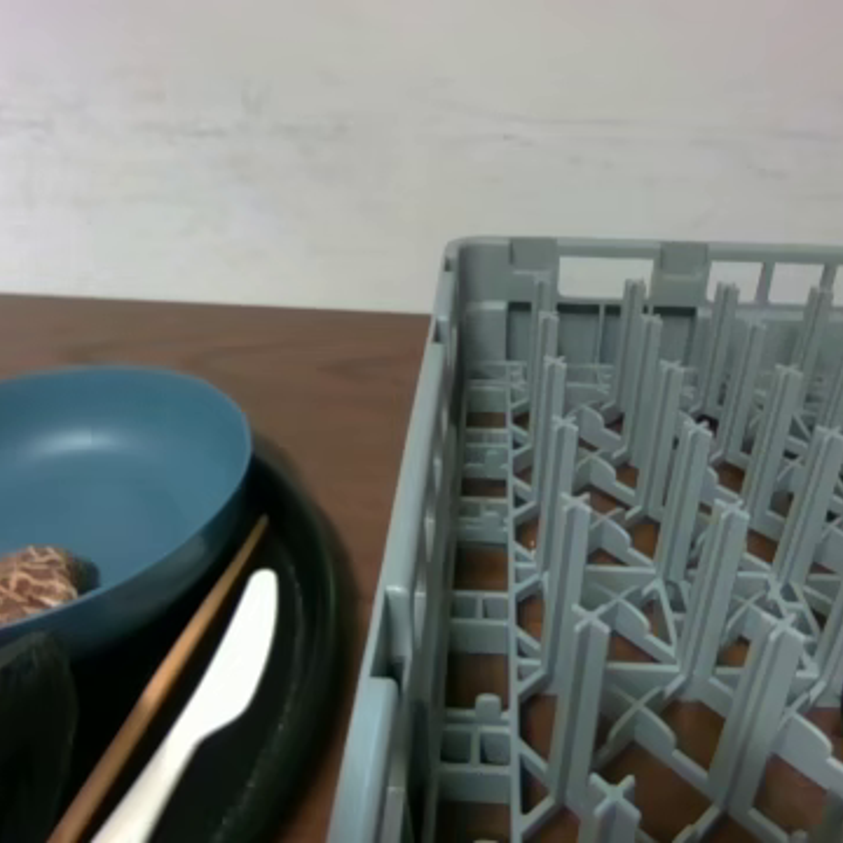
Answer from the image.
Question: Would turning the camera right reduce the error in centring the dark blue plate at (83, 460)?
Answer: No.

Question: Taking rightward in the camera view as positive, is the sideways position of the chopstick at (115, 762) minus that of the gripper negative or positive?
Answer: Negative.

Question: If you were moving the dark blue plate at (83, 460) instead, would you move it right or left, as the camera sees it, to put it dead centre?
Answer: Right.

